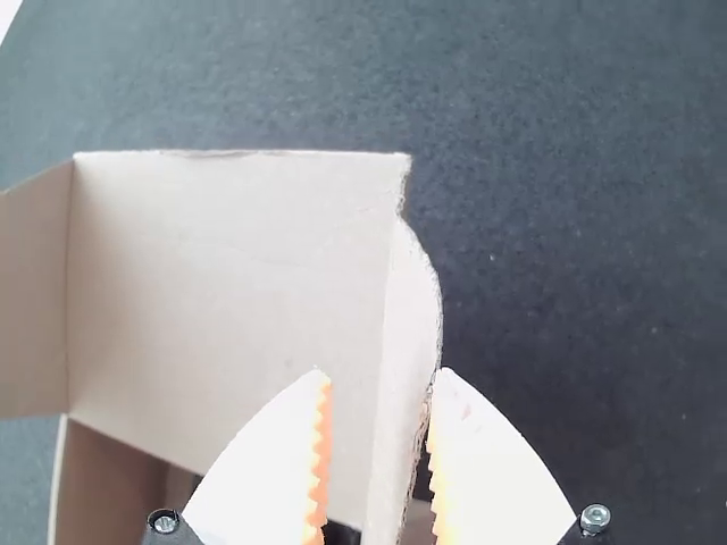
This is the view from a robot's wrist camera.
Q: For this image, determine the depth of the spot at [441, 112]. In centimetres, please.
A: 33.6cm.
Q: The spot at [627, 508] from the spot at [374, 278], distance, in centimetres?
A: 16.6cm.
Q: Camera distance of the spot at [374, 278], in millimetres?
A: 194mm.
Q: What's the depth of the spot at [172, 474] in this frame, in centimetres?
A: 33.0cm.
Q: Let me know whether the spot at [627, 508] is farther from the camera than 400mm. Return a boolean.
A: False
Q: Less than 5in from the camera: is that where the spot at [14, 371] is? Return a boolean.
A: False
